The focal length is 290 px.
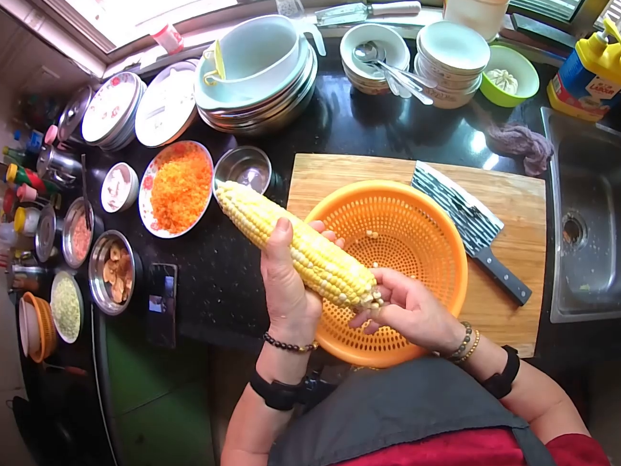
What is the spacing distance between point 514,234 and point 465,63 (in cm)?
27.8

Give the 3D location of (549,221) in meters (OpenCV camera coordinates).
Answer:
(0.420, -0.021, 0.389)

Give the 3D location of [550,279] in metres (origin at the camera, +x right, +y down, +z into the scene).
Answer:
(0.410, 0.081, 0.375)

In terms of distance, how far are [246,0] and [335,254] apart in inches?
20.97

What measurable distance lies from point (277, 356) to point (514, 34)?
62.9 cm

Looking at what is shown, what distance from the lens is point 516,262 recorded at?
1.243 ft

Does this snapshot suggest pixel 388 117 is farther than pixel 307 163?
Yes

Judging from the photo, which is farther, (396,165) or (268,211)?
(396,165)

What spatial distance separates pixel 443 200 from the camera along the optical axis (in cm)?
41.5

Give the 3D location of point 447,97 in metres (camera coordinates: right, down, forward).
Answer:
(0.213, -0.217, 0.392)

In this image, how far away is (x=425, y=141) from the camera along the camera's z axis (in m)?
0.550

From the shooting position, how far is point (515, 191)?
395 millimetres

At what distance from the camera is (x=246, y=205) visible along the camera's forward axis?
0.299m

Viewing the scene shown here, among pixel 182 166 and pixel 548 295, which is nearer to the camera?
pixel 548 295

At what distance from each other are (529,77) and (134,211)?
0.846 metres

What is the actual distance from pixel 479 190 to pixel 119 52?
2.949ft

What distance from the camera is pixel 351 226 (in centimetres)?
43.2

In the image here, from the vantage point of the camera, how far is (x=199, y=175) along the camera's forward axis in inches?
20.32

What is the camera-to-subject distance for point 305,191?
18.63 inches

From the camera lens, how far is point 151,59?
1.751ft

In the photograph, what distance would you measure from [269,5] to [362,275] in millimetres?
537
